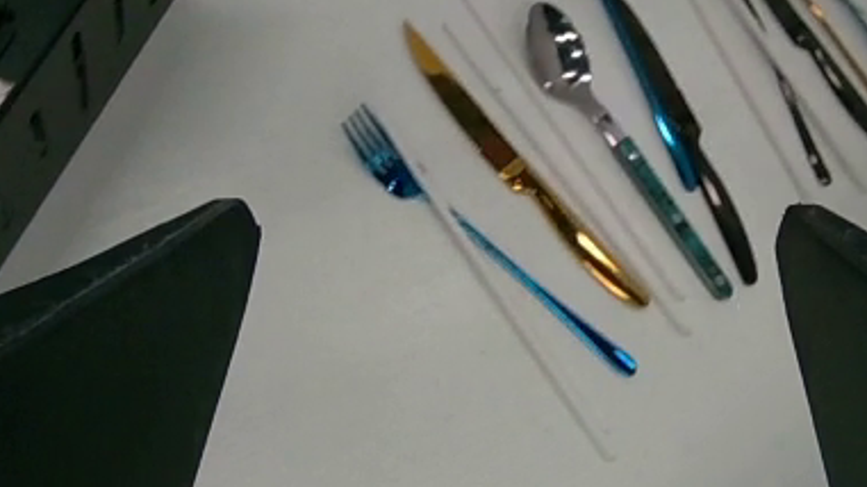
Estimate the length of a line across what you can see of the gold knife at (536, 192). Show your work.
Physical size ≈ 20.0 cm
Edges: (408, 47), (637, 306)
Size in pixels = √((637 − 408)² + (306 − 47)²) = 346 px
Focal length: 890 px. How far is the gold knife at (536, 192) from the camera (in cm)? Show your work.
Depth = focal length × physical size / size in pixels = 890 × 20.0 / 346 = 51.4 cm
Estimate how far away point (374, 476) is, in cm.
42.9
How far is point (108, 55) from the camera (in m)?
0.396
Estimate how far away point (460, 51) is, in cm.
53.0
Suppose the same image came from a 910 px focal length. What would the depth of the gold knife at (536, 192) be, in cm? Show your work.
Depth = focal length × physical size / size in pixels = 910 × 20.0 / 346 = 52.6 cm
